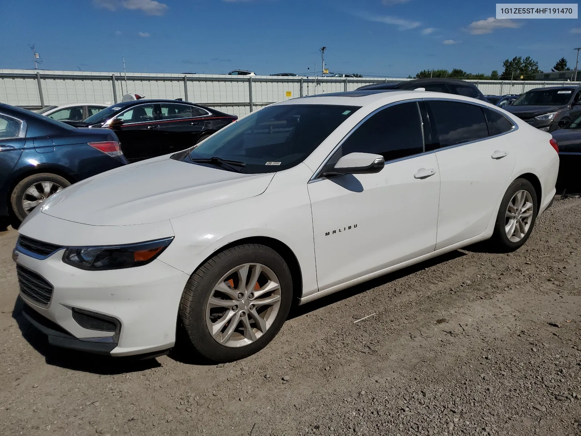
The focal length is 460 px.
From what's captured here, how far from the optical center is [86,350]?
2.54 meters

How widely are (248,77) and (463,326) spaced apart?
1865 cm

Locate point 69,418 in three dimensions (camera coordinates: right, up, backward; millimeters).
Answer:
(-1154, -1045, -2424)

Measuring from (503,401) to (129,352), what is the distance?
2021 mm

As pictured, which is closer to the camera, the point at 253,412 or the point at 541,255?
the point at 253,412

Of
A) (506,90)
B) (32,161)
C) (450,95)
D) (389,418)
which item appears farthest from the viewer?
(506,90)

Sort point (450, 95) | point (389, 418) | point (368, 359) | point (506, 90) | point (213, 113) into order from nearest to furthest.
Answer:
point (389, 418)
point (368, 359)
point (450, 95)
point (213, 113)
point (506, 90)

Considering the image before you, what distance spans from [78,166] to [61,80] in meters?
13.9

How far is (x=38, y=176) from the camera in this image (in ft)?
18.0

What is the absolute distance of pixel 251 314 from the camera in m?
2.89

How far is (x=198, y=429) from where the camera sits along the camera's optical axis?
7.63ft

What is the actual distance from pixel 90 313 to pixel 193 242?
66 centimetres

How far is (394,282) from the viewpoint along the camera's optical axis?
4066 mm

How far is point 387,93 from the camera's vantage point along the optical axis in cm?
379

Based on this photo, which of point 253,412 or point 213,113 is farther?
point 213,113

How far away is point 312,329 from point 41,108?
17.0 meters

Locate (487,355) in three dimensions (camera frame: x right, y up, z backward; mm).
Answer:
(1233, -858, -2895)

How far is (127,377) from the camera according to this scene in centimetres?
278

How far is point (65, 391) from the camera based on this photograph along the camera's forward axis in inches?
104

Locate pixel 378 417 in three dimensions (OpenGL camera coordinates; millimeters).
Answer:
(447, -1016, -2363)

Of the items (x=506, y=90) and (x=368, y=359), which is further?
(x=506, y=90)

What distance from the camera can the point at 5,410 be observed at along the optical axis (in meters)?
2.48

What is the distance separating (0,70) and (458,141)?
57.8 ft
